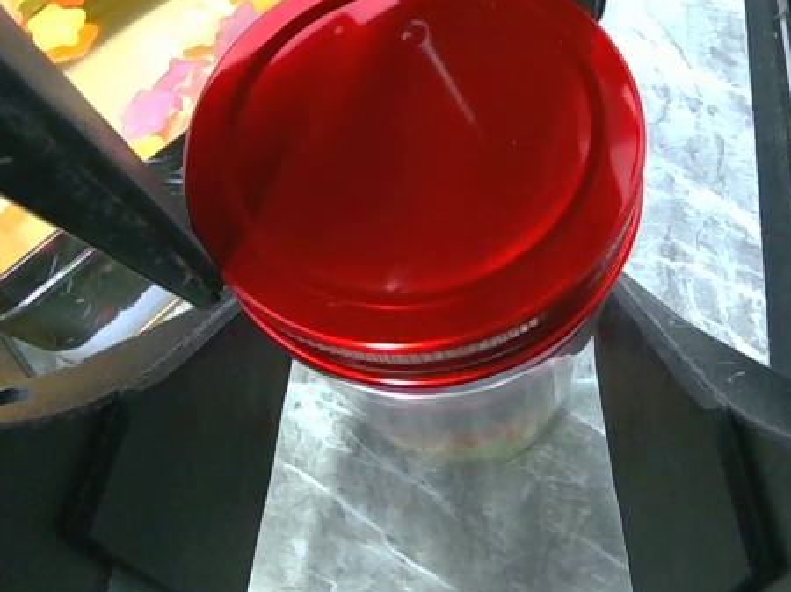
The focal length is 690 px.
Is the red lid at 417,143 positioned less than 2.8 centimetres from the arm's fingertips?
no
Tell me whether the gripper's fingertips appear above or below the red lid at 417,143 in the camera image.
below
